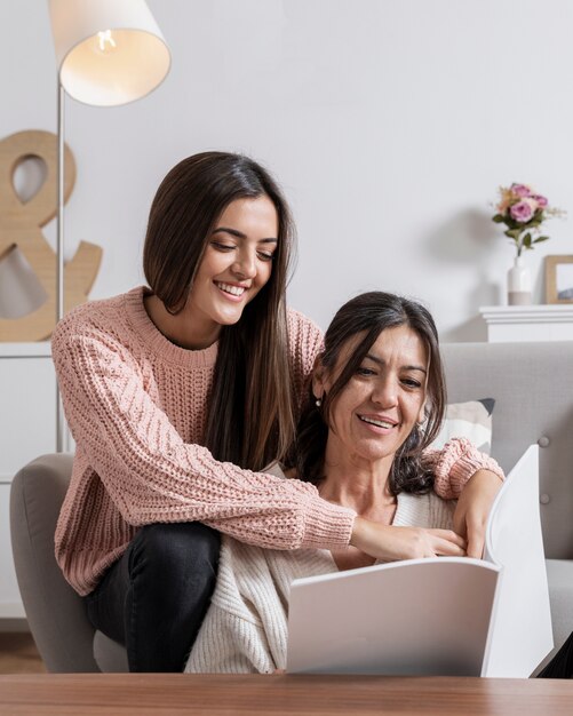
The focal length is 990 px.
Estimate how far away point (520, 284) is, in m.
3.41
